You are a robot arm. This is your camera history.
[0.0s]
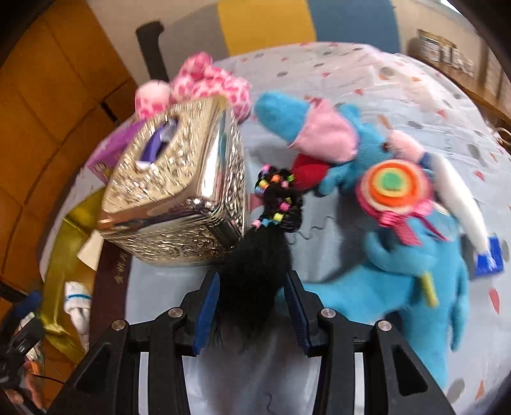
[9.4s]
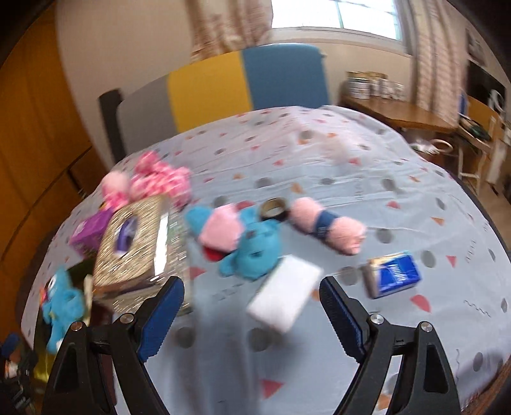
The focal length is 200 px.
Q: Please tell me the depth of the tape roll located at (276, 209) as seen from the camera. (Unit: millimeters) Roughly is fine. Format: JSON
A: {"estimate_mm": 330}
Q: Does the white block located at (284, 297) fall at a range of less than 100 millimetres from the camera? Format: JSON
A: {"estimate": false}
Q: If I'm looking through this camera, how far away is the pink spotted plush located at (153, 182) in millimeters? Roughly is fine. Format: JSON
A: {"estimate_mm": 340}
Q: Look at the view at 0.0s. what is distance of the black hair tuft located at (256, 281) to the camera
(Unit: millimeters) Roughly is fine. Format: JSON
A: {"estimate_mm": 141}
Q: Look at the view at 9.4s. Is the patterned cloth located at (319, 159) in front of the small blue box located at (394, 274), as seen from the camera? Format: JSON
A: {"estimate": false}
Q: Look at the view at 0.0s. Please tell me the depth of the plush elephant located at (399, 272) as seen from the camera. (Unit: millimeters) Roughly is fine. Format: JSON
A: {"estimate_mm": 96}
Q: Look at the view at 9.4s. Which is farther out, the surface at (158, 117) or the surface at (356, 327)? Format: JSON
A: {"estimate": "surface at (158, 117)"}
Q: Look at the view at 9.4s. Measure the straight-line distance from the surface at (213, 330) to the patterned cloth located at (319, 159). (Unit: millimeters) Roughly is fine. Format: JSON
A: {"estimate_mm": 401}
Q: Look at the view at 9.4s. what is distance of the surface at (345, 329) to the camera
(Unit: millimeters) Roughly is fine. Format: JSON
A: {"estimate_mm": 71}
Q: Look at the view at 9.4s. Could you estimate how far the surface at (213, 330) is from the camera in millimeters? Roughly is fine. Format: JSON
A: {"estimate_mm": 218}
